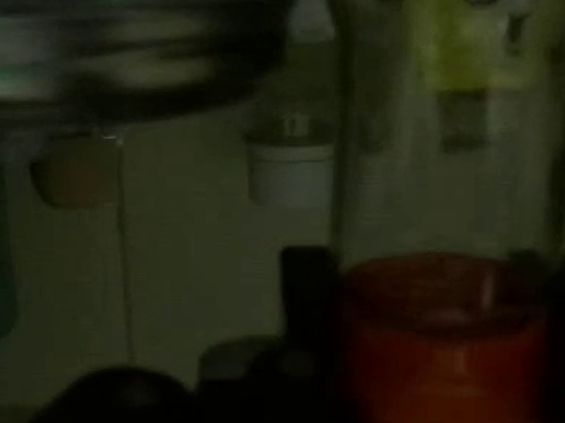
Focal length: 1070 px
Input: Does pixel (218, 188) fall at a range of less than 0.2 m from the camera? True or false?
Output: False
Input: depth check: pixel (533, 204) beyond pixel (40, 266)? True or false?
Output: False
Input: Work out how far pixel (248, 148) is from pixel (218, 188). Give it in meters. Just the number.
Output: 0.051
